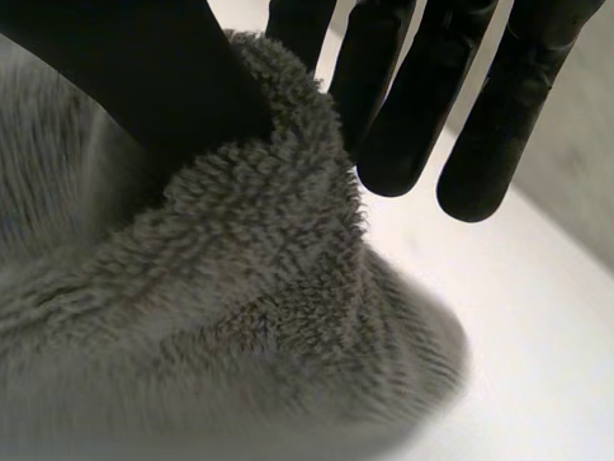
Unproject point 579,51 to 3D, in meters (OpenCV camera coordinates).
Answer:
(0.321, -0.211, 0.571)

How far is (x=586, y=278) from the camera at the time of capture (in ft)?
1.776

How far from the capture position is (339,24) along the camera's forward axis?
746mm

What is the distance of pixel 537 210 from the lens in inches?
24.01

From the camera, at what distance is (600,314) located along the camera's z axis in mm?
501

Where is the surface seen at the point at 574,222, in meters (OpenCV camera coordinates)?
(0.331, -0.009, 0.610)

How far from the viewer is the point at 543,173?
619 mm

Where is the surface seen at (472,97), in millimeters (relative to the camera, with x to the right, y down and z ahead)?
(220, -177, 651)

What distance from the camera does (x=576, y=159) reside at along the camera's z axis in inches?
23.45

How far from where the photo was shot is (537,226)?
0.580 meters

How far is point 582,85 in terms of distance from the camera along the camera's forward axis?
576 mm

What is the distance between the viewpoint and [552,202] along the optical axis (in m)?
0.620
